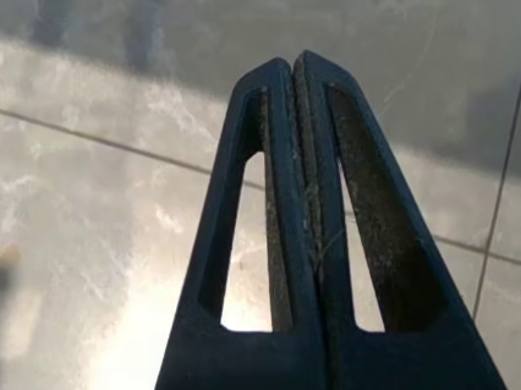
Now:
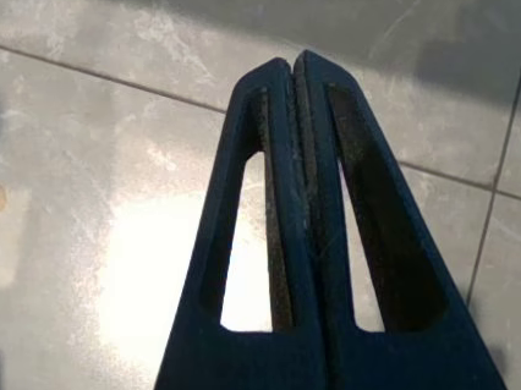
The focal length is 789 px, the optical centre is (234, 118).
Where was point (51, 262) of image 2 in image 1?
[61, 321]
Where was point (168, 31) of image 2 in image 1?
[176, 103]
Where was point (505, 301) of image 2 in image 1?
[501, 360]
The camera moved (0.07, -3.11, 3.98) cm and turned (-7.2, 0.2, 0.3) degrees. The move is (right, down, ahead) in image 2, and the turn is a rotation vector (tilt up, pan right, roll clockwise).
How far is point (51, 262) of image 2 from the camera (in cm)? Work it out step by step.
Same point in image 1: (61, 321)
Lens distortion: small
Corrected for the turn = (61, 321) rotated by (7.2, -0.2, -0.3) degrees = (63, 219)
Shift in y = 219 - 262 = -43 px
Pixels from centre = 219 - 118 = 101 px
Depth = (focal length * move down - pixels from centre * move ahead) / shift = (789 * (-3.11) - 101 * 3.98) / (-43) = (-2453.79 - 401.98) / (-43) = -2855.77 / (-43) = 66.4 cm
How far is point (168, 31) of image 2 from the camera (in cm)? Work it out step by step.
Same point in image 1: (176, 103)
Lens distortion: small
Corrected for the turn = (176, 103) rotated by (7.2, -0.2, -0.3) degrees = (172, 3)
Shift in y = 3 - 31 = -28 px
Pixels from centre = 3 - 118 = -115 px
Depth = (focal length * move down - pixels from centre * move ahead) / shift = (789 * (-3.11) - (-115) * 3.98) / (-28) = (-2453.79 - (-457.7)) / (-28) = -1996.09 / (-28) = 71.3 cm
